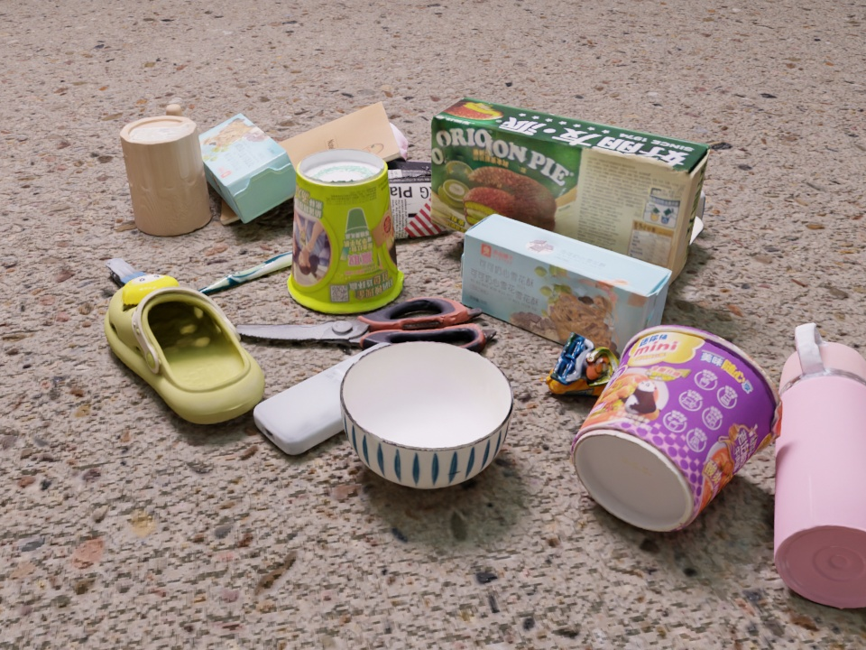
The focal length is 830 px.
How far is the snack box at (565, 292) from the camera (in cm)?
70.7
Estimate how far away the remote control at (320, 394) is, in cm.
63.5
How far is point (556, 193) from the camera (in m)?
0.715
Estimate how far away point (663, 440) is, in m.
0.487
